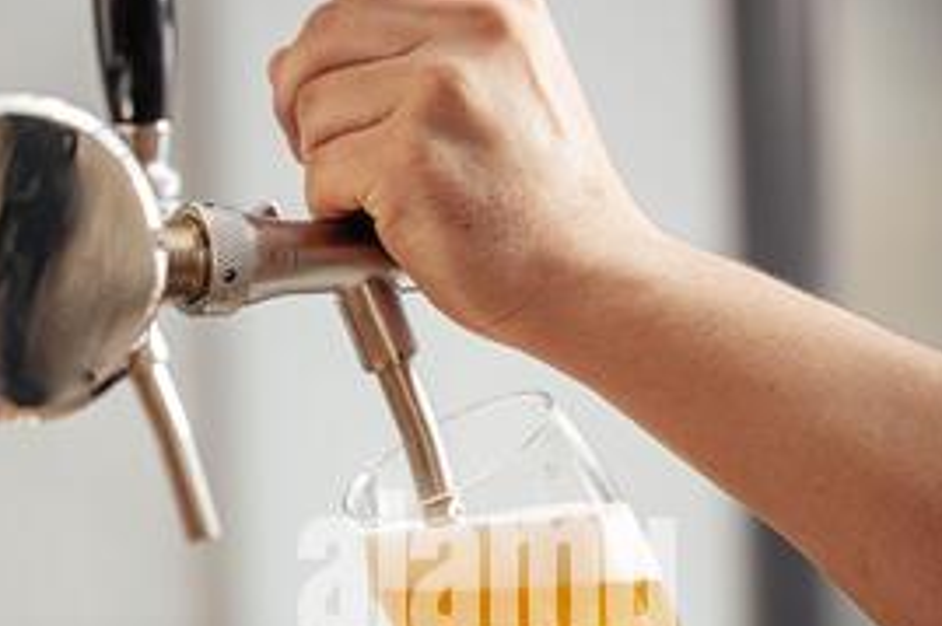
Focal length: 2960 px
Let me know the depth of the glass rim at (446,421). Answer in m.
0.909
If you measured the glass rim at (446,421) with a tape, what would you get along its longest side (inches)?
2.9
